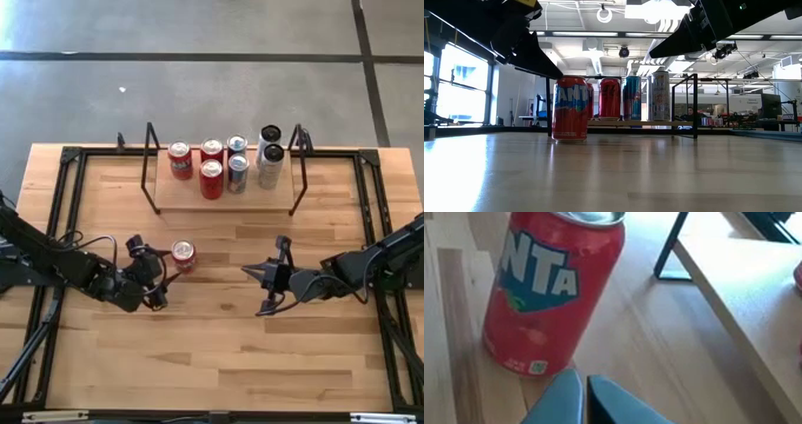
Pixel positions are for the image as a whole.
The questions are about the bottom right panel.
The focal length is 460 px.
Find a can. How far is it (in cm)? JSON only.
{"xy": [553, 270], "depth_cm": 24.9}
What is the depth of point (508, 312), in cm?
28.0
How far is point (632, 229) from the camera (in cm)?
49.6
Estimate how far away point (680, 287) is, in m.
0.440
